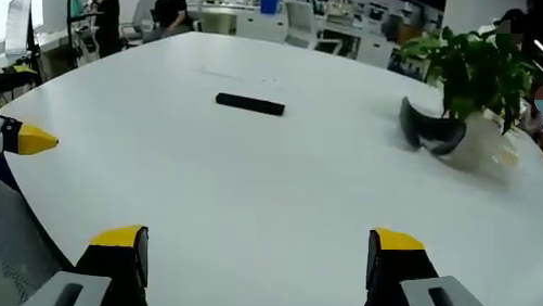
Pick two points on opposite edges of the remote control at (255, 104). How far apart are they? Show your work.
Real size ≈ 15.1 cm
Edge pixels: (215, 97), (283, 110)
Size in the image = √((283 - 215)² + (110 - 97)²) = 69 px
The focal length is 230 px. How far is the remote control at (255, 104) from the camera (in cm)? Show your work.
Depth = focal length × real size / size in the image = 230 × 15.1 / 69 = 50.3 cm
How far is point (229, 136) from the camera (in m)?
0.392
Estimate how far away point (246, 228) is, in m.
0.239
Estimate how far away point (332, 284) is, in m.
0.179
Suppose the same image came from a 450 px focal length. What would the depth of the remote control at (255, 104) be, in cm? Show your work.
Depth = focal length × real size / size in the image = 450 × 15.1 / 69 = 98.5 cm
